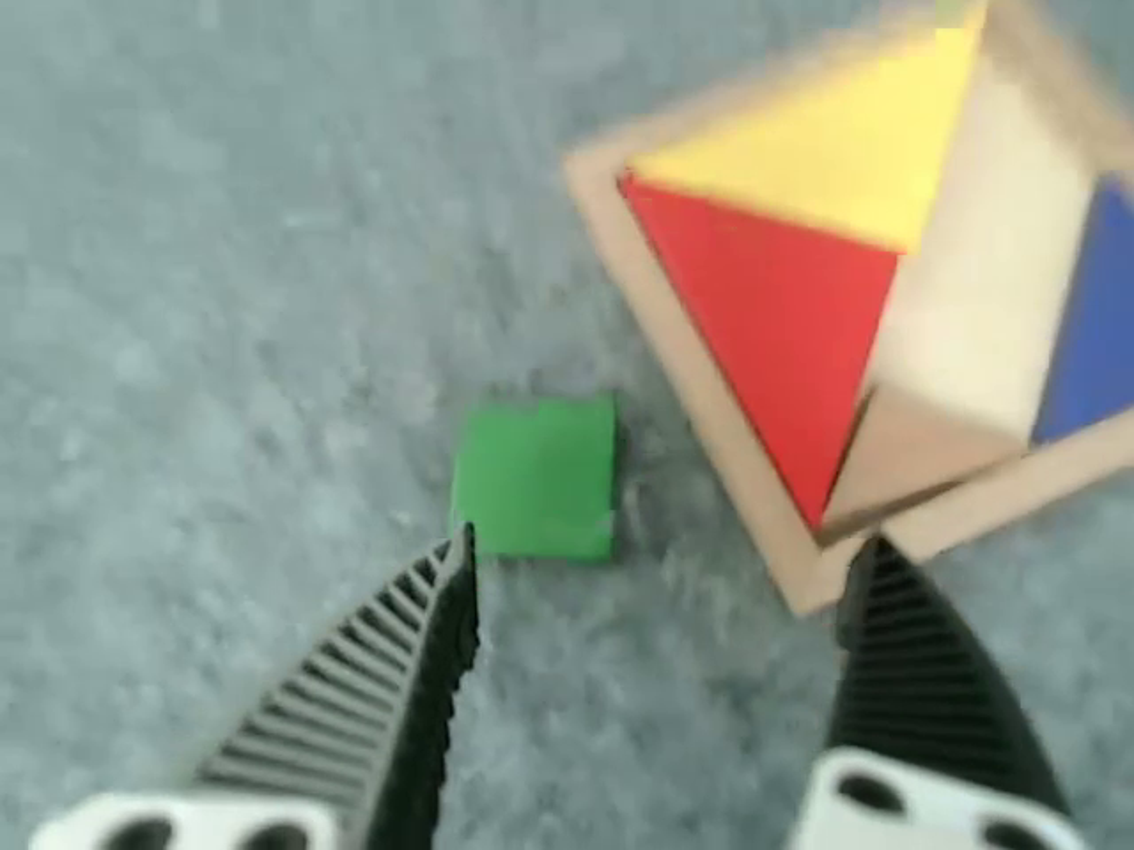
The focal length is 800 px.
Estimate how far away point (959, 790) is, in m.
0.072
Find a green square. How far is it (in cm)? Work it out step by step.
Location: (537, 480)
Edge pixels: (453, 470), (619, 478)
Span in pixels = √((619 - 453)² + (478 - 470)²) = 166 px
Physical span ≈ 3.4 cm
Distance from the camera = focal length · physical span / span in pixels = 800 · 3.4 / 166 = 16.4 cm
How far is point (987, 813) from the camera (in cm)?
7.1
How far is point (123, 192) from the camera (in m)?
0.191
